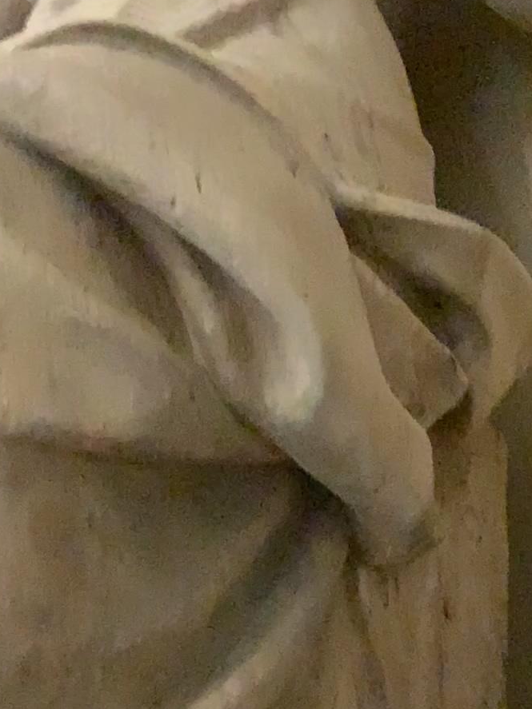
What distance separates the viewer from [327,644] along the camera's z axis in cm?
135

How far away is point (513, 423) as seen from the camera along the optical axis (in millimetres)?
1966

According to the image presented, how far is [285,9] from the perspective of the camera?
1.80m

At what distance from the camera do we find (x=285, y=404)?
1.15 meters

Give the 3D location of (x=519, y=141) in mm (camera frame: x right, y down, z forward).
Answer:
(436, -364, 2244)

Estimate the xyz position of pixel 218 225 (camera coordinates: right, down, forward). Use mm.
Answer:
(-40, -111, 1126)

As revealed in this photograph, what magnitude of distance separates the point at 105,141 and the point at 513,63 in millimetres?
1378

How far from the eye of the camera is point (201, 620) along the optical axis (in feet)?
3.92

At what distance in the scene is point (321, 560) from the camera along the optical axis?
1297mm

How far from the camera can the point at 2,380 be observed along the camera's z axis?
1.05 meters

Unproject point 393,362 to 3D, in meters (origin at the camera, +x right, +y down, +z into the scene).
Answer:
(0.14, 0.01, 1.39)

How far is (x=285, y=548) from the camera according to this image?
1.31m

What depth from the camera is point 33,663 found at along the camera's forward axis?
1.04 metres
